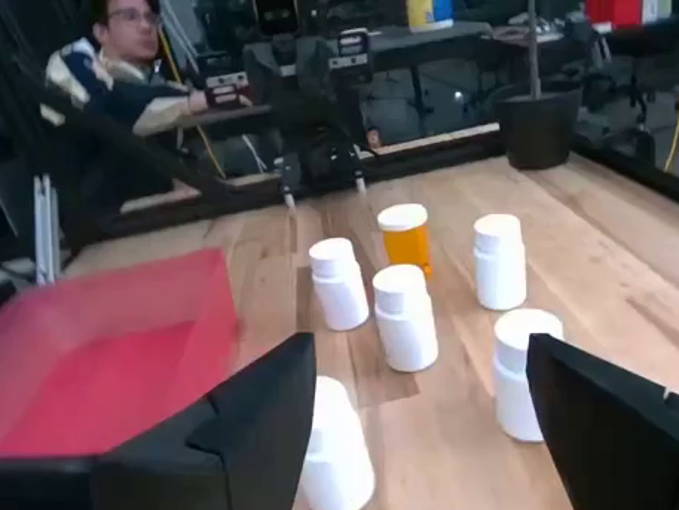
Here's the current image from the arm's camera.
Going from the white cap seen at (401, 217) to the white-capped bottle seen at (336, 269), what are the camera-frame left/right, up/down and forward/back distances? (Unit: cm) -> left 5.4, down 4.6 and back 4.9
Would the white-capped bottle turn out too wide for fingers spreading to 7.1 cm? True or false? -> False
